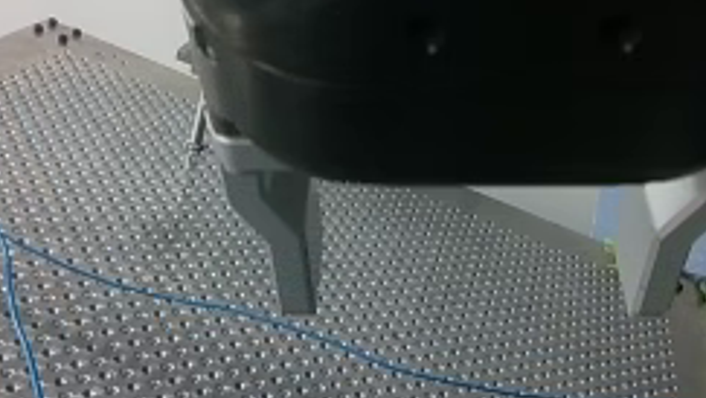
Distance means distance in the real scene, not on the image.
Q1. Give an estimate of the distance between point (126, 135) and point (120, 236).
A1. Around 18.0 centimeters.

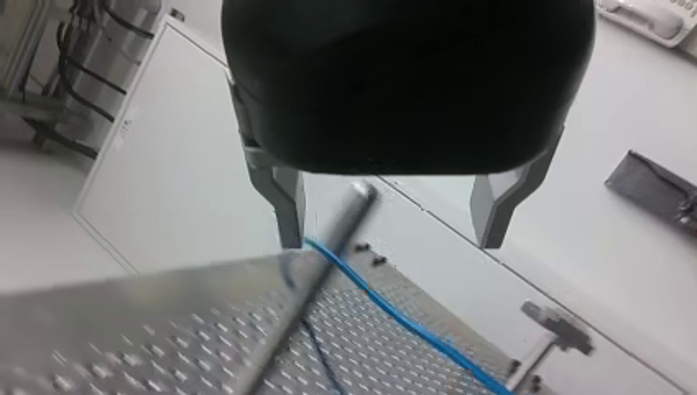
Q2. Give an estimate of the distance between point (257, 262) and the post at (331, 247).
A2. Around 27.4 centimeters.

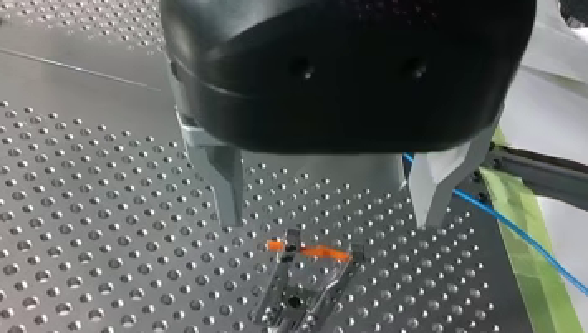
Q3. Give an estimate of the distance between the green tape strip at (529, 300) and point (560, 9).
A3. Around 80.7 centimeters.

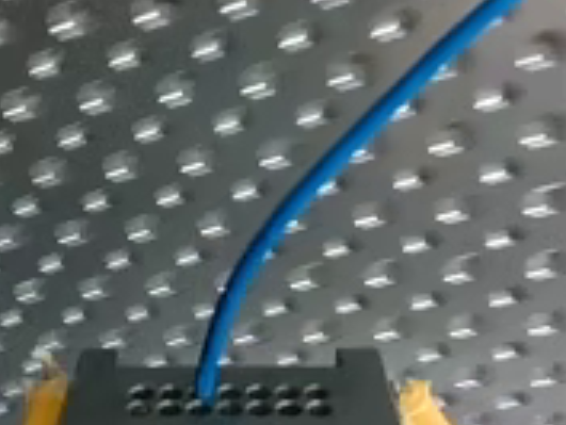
Q4. Give an estimate of the distance between point (148, 324) and point (46, 129).
A4. Around 6.8 centimeters.

